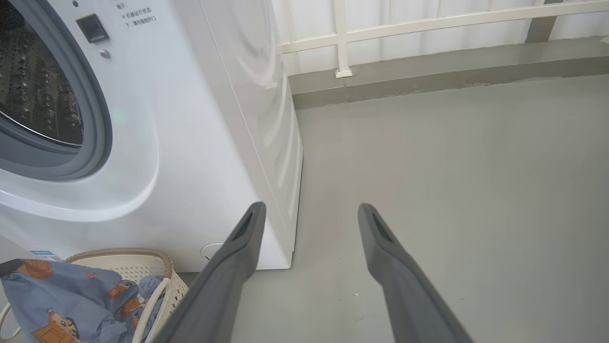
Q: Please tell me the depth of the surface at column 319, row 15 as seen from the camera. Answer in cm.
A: Approximately 90.6cm.
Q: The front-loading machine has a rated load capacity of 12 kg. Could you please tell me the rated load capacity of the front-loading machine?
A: The front-loading machine has a rated load capacity of 12 kg.
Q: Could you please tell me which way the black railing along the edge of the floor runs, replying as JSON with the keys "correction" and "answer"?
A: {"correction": "The railing is white, not black.", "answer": "It runs across the top of the photo."}
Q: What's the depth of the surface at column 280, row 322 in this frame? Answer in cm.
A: It's 40.8cm away.
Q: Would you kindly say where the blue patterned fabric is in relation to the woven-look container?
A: The blue patterned fabric is in the basket.
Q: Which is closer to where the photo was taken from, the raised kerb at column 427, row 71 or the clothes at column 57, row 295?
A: Going with the clothes.
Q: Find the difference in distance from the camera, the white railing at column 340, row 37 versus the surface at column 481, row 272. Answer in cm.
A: By about 50.8cm.
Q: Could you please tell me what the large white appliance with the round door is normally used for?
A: Washing clothes
